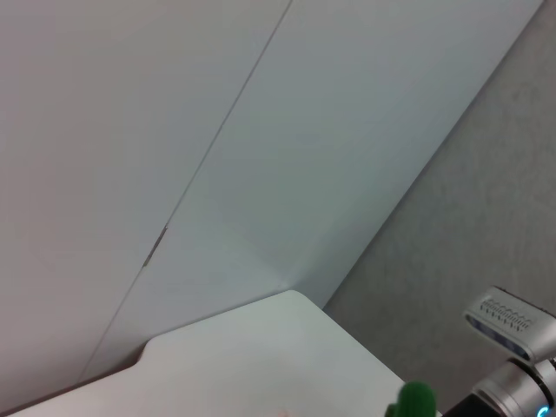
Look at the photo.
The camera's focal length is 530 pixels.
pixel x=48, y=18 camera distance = 26.6 cm
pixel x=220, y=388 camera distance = 57.2 cm
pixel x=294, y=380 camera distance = 66.5 cm
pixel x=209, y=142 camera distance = 43.8 cm
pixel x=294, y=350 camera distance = 72.6 cm
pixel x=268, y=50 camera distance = 42.3 cm
